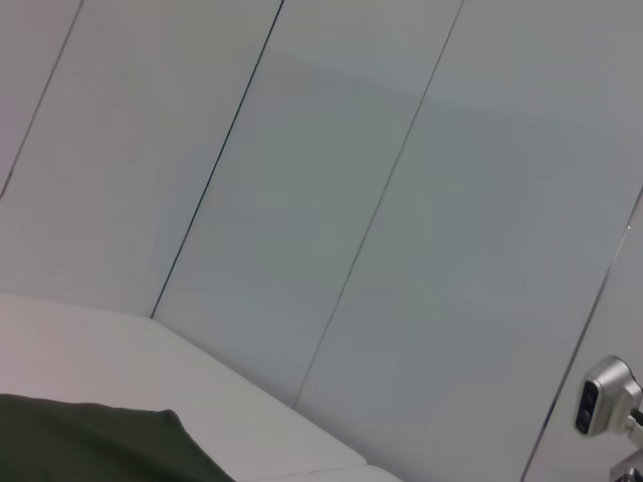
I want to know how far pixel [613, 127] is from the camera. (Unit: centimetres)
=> around 89.0 centimetres
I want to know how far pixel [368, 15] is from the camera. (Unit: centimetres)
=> around 113.6 centimetres
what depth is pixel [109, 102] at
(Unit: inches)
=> around 39.6 inches
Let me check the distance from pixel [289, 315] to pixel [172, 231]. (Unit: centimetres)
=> around 29.8 centimetres
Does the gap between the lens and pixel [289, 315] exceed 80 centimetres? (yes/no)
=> yes
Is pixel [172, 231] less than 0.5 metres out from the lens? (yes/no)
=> no
